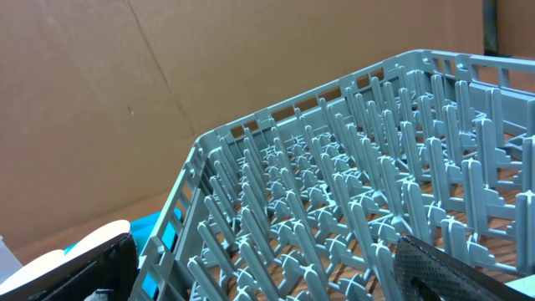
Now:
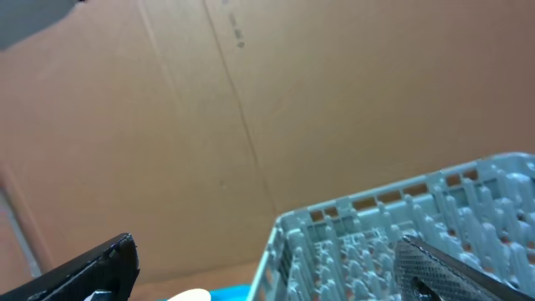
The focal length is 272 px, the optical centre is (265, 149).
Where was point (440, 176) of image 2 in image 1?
[352, 78]
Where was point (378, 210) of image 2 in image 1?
[296, 117]
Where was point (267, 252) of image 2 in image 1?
[184, 170]
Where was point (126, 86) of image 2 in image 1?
out of view
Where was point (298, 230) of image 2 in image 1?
[220, 148]
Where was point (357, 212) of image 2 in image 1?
[276, 122]
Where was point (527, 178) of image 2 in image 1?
[422, 72]
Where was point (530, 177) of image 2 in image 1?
[424, 71]
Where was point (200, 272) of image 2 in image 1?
[123, 206]
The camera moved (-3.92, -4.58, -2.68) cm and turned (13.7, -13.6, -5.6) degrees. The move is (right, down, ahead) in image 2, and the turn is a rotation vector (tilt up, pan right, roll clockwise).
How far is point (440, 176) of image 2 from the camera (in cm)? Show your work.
Same point in image 1: (352, 78)
Lens distortion: small
Corrected for the turn = (352, 78) rotated by (-13.7, 13.6, 5.6) degrees = (431, 153)
Parallax in y = 153 - 176 = -23 px
Pixels from centre = 153 - 149 = 4 px
Depth = (focal length * move down - pixels from centre * move ahead) / parallax = (272 * (-4.58) - 4 * (-2.68)) / (-23) = (-1245.76 - (-10.72)) / (-23) = -1235.04 / (-23) = 53.7 cm
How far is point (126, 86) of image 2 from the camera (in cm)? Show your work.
Same point in image 1: out of view, so can't triangulate
Estimated depth: about 67.1 cm
